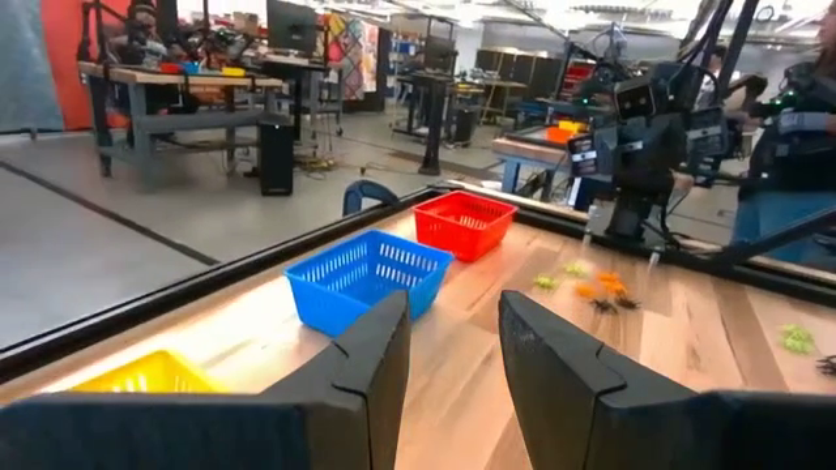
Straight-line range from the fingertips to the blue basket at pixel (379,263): 40.4cm.
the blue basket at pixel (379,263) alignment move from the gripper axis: Left 6.1cm; down 14.6cm.
